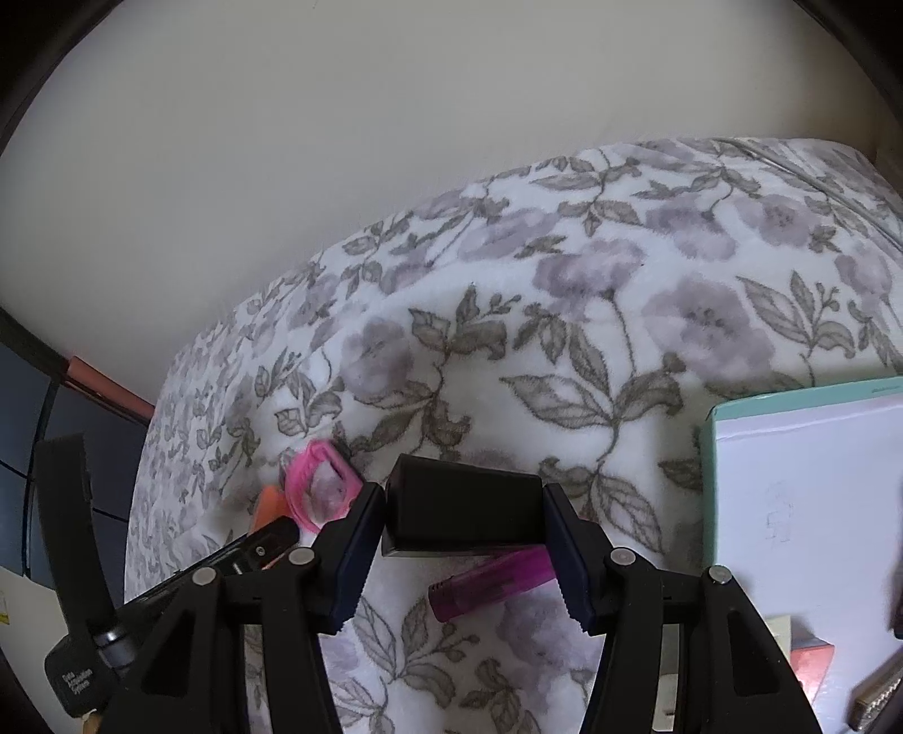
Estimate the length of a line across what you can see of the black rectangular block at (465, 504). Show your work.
True span ≈ 2.8 cm
Opposite edges: (465, 551), (466, 464)
Span in pixels = √((466 − 465)² + (551 − 464)²) = 87 px
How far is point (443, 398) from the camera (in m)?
0.200
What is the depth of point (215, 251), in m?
0.385
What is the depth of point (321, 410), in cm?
24.4
